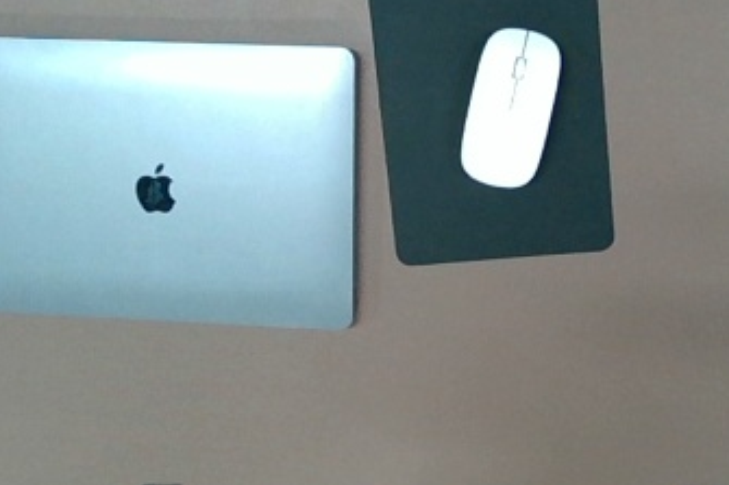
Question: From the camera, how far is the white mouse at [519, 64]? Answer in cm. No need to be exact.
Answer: The depth is 59 cm.

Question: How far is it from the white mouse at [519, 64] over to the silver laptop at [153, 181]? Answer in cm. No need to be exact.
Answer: ~29 cm

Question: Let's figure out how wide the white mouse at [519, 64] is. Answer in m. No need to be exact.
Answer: 0.06 m wide.

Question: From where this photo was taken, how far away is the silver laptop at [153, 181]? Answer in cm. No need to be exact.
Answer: Approximately 63 cm.

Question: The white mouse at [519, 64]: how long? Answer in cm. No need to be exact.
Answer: It measures roughly 11 cm.

